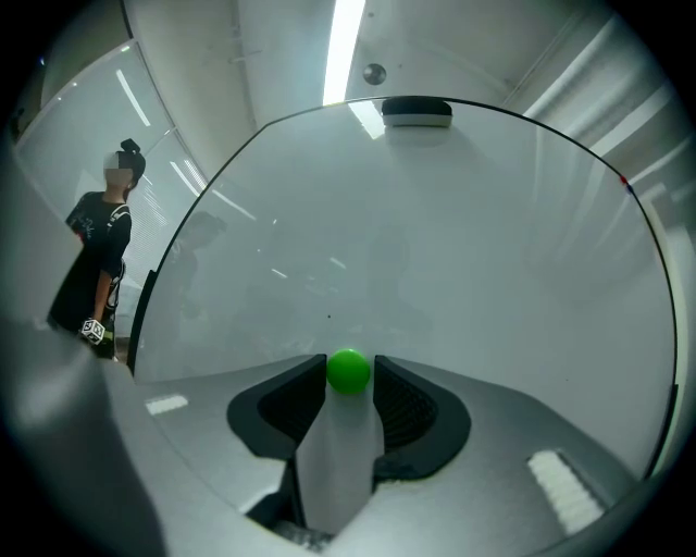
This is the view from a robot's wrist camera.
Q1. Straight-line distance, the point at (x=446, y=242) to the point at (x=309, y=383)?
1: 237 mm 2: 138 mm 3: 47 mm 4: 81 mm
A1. 2

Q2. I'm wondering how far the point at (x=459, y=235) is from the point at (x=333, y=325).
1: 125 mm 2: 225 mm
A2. 1

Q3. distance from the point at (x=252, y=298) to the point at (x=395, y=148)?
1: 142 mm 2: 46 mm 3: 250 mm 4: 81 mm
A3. 3

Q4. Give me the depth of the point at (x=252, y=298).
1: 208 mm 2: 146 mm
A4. 2

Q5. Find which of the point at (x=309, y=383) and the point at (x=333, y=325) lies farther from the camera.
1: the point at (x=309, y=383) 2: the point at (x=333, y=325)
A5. 2

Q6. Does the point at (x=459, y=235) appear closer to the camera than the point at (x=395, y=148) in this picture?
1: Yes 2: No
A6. 1

